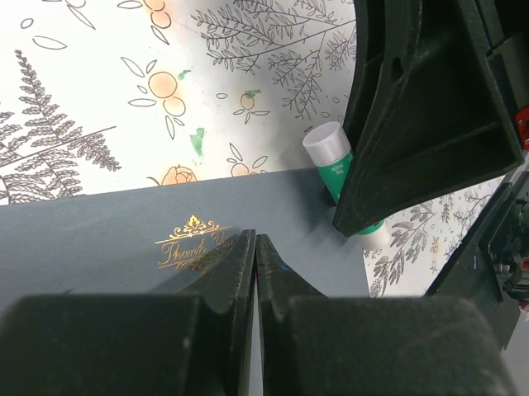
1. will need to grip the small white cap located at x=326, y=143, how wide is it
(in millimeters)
19
